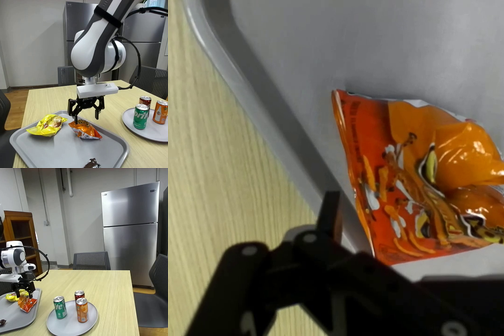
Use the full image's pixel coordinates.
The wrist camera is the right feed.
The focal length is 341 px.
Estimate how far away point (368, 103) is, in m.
0.190
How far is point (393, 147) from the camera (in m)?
0.175
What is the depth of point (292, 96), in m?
0.212
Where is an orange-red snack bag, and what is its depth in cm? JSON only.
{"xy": [412, 186], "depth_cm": 17.4}
